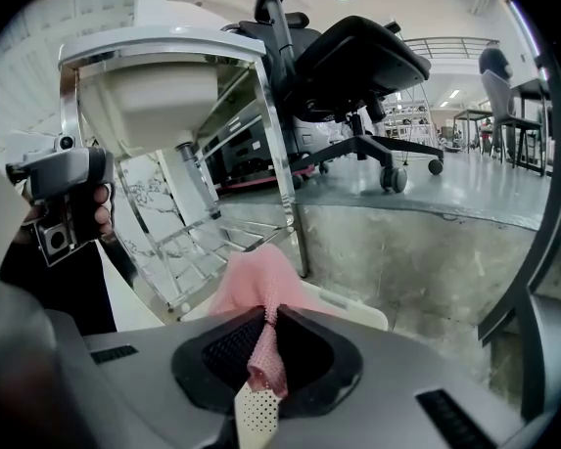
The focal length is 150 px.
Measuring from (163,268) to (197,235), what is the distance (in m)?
0.42

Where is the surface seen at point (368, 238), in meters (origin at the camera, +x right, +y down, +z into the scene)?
(0.217, 0.031, 0.336)

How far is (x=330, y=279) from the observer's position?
0.49 metres

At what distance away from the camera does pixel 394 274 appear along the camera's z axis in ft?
1.05

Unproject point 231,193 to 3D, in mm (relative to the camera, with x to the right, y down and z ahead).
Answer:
(-347, -227, 1017)

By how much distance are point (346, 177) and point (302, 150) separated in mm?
296

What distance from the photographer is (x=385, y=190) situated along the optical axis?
337mm

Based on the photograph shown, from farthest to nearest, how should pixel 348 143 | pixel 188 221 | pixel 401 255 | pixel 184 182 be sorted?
pixel 188 221 → pixel 184 182 → pixel 348 143 → pixel 401 255

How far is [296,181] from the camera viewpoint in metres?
0.58

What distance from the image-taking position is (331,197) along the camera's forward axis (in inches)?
15.48

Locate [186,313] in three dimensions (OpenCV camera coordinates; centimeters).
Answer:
(-18.5, 17.4, 23.1)

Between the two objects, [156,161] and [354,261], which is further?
[156,161]

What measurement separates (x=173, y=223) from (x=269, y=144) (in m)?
0.96

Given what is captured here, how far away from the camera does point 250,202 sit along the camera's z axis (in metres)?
0.63

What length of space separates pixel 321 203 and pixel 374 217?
0.14 m

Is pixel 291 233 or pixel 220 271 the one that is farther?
pixel 291 233

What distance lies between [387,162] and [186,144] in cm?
54.3

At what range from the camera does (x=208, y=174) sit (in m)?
0.84

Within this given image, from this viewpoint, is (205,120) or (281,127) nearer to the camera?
(205,120)

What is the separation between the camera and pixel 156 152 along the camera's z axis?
78.8 cm

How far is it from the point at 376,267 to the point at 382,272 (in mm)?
22

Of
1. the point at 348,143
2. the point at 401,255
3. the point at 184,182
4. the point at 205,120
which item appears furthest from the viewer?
the point at 184,182

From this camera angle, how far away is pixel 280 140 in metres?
0.38
